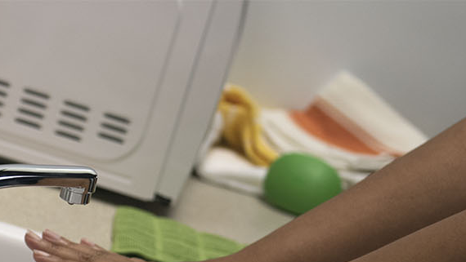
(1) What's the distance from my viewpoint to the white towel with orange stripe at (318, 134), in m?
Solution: Estimated at 1.88 metres.
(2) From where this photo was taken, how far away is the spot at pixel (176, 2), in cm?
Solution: 143 centimetres from the camera.
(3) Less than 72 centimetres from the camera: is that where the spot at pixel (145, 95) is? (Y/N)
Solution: N
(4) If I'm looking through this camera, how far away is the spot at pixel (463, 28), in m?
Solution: About 1.96 metres from the camera.
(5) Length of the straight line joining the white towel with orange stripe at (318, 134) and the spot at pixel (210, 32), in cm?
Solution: Around 48 centimetres.
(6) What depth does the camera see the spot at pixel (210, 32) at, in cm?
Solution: Around 144 centimetres.
